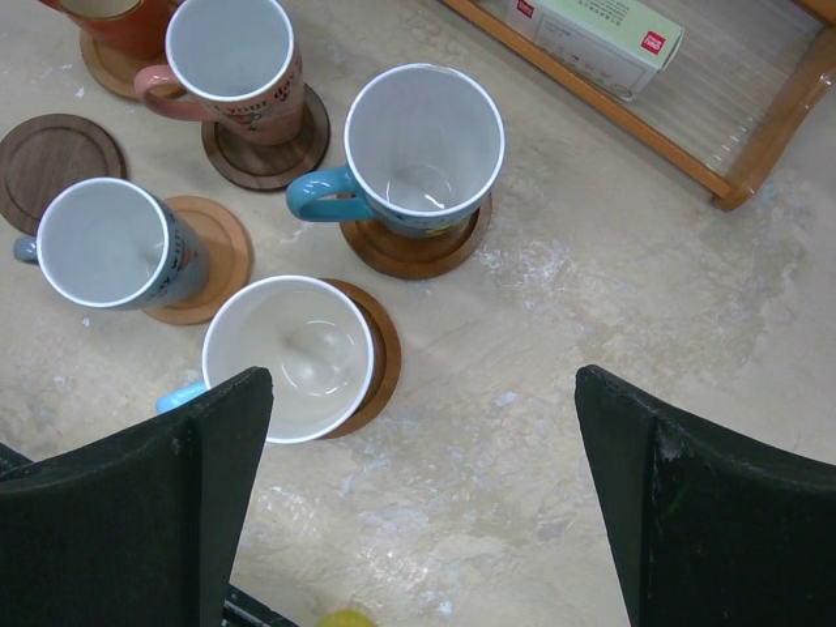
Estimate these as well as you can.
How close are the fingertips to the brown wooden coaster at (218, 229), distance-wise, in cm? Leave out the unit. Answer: 26.5
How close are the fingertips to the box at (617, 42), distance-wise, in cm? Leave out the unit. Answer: 29.2
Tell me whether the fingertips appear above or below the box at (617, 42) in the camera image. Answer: below
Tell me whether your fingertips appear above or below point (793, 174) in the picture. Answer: below
